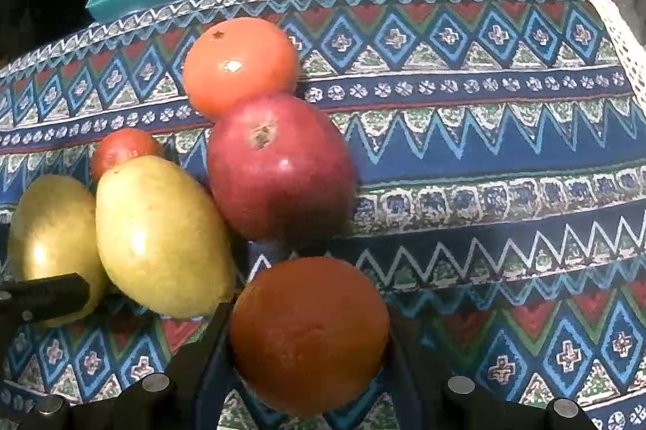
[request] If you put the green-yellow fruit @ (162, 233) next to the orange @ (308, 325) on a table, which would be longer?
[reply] The green-yellow fruit.
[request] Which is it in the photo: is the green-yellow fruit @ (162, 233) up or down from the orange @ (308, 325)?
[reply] Up.
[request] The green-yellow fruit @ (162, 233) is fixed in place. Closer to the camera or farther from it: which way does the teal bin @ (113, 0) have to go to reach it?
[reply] Closer.
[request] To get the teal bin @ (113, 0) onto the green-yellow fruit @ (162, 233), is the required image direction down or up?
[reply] Down.
